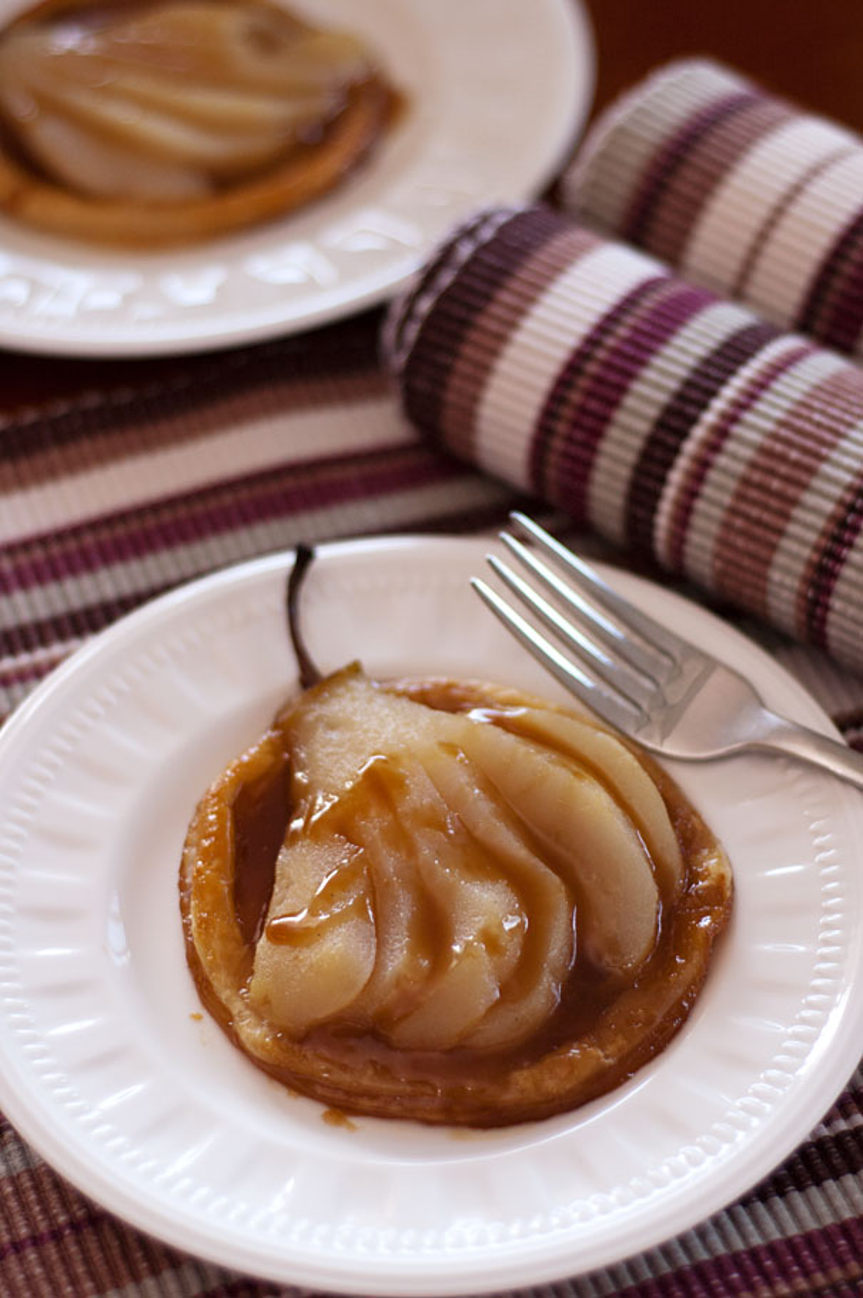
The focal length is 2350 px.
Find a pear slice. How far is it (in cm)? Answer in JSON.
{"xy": [579, 843], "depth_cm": 44.6}
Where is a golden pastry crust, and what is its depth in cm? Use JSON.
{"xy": [462, 1070], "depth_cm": 42.7}
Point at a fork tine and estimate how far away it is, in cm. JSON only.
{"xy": [604, 592], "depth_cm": 49.1}
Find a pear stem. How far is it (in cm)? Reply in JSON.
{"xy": [294, 616], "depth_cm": 49.5}
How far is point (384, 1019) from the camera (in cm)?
42.9
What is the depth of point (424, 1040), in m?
0.428
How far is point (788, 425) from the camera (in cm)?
50.5
